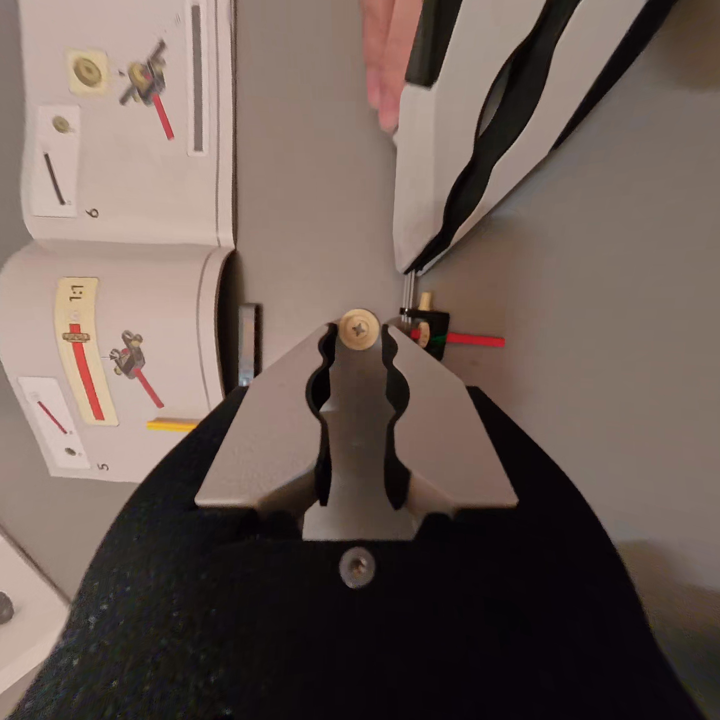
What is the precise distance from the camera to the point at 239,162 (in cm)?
15.0

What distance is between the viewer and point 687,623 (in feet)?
0.53

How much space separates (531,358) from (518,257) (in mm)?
51

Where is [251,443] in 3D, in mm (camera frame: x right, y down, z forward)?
(-28, 21, 77)

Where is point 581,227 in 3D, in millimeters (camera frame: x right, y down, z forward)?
(107, -64, 147)

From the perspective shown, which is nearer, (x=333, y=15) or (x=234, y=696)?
(x=234, y=696)

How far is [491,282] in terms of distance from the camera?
15.1cm

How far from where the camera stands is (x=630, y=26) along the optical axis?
93 millimetres

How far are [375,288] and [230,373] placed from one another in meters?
0.09

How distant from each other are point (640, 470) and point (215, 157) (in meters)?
0.27

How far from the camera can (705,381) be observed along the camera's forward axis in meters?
0.15

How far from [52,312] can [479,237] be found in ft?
0.67

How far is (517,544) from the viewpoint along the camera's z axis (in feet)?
0.19

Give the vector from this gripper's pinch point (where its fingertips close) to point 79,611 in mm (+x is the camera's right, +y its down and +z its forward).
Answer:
(-45, 55, -104)

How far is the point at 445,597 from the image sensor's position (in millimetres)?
47

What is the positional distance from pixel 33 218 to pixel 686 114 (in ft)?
1.04

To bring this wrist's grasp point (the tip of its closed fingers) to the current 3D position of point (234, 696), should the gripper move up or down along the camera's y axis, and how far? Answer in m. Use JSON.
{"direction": "down", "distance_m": 0.057}

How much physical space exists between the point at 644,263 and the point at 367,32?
0.16 metres

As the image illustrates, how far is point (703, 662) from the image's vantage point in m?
0.16

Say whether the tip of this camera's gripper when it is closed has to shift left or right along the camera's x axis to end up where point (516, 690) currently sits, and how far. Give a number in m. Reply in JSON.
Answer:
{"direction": "right", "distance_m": 0.020}

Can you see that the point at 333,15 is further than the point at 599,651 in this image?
Yes

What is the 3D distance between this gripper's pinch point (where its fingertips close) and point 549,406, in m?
0.10

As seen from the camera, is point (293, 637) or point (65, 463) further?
point (65, 463)

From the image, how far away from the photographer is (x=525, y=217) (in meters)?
0.15

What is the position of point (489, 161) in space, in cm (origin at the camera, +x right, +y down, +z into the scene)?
(4.7, -7.2, 10.9)
